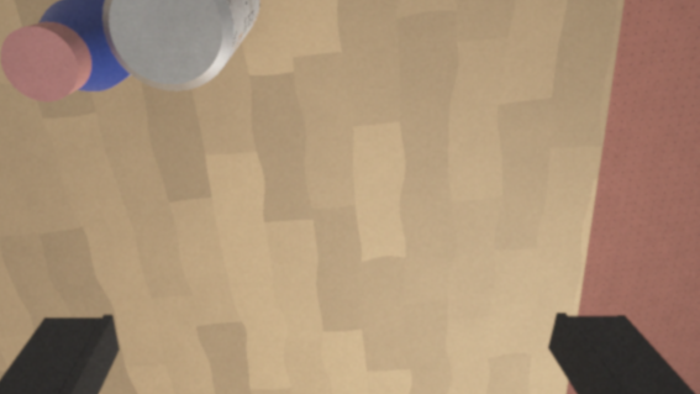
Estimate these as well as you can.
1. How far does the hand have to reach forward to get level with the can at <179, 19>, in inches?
4.1 in
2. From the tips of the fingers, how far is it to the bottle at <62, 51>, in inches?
5.9 in
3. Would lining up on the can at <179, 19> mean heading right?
No
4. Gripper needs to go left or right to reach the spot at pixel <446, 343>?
Right
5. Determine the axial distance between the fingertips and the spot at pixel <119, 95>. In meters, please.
0.240 m
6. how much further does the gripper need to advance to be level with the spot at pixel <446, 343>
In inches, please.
9.5 in
